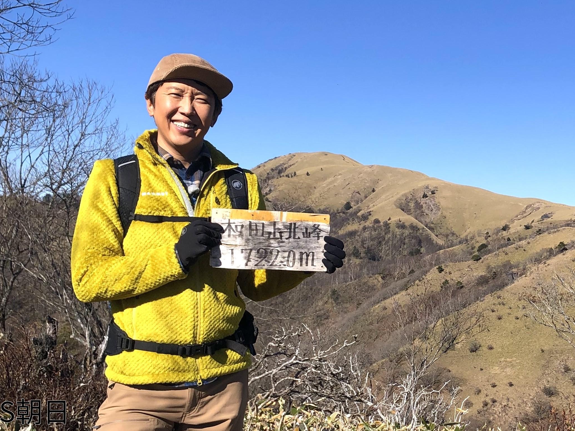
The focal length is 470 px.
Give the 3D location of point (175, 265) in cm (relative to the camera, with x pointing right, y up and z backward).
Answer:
(-37, -17, -159)

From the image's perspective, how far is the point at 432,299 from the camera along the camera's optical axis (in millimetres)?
33069

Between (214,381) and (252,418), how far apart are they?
2.35 m

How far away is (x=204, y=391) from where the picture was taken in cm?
172

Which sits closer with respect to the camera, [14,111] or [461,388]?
[14,111]

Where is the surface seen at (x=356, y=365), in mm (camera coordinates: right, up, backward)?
(999, -2182, -6804)

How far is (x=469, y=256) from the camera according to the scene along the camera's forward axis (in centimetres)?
5034

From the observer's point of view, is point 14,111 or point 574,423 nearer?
point 574,423

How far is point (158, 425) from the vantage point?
1.65 m

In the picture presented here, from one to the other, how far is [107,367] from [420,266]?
174 ft

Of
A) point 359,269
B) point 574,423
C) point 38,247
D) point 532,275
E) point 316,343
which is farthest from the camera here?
point 359,269

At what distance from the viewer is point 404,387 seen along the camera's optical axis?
580 centimetres

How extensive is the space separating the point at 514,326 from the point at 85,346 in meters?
29.1

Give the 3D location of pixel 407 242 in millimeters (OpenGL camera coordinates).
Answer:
(17520, -3984, -67920)

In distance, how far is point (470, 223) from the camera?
254 feet

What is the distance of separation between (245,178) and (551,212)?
7836 cm

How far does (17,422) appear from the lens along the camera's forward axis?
12.3 ft

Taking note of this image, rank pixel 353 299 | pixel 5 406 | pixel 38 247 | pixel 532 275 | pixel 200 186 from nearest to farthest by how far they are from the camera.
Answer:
pixel 200 186 < pixel 5 406 < pixel 38 247 < pixel 532 275 < pixel 353 299

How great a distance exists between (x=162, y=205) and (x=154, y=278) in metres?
0.31

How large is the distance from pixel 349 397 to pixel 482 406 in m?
23.8

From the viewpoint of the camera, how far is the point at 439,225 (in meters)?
78.0

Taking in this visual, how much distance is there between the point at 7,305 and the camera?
1572 centimetres
